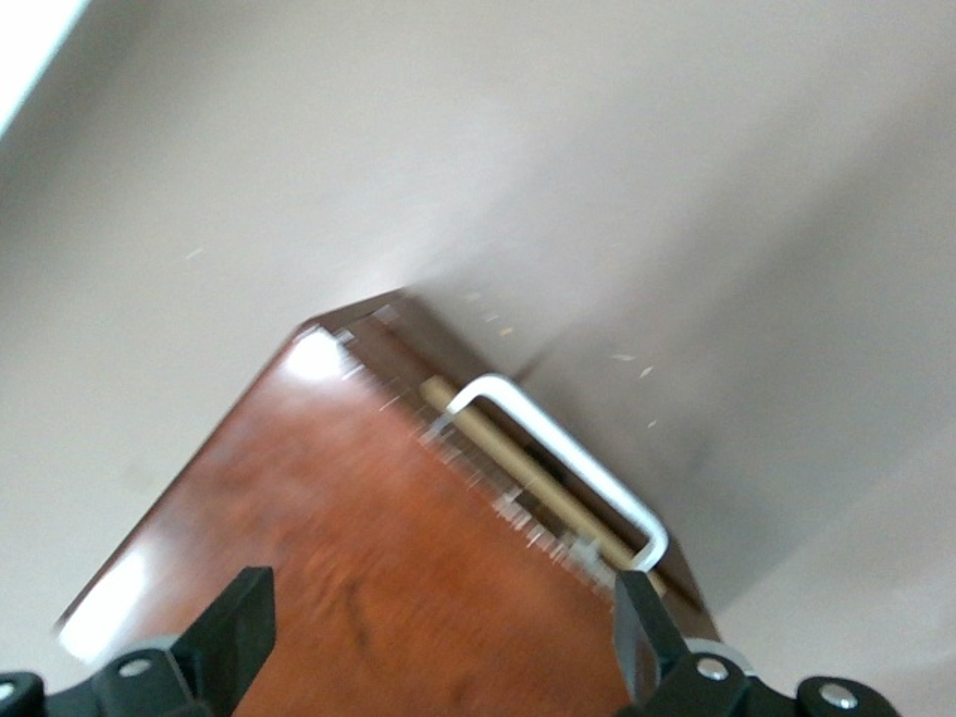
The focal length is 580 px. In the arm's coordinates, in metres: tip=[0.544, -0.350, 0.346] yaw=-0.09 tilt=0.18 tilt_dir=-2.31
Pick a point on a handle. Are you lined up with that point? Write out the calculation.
Handle: pixel (493, 387)
Going straight down, the gripper lands at: (500, 393)
Gap right in the picture ~ -0.004 m
Gap up in the picture ~ 0.004 m
Picture right, in the arm's axes = (cos(yaw), sin(yaw)) = (cos(-0.09), sin(-0.09)) = (0.996, -0.090)
Picture up, in the arm's axes = (-sin(yaw), cos(yaw)) = (0.090, 0.996)
Move = gap right * picture right + gap up * picture up = -0.004 * (0.996, -0.090) + 0.004 * (0.090, 0.996) = (-0.004, 0.004) m
New position = tip + move = (0.544, -0.350) + (-0.004, 0.004) = (0.540, -0.346) m
Length of the move = sqrt((-0.004)**2 + 0.004**2) = 0.006 m
Lined up (within 0.02 m)? 0.006 < 0.02, so yes
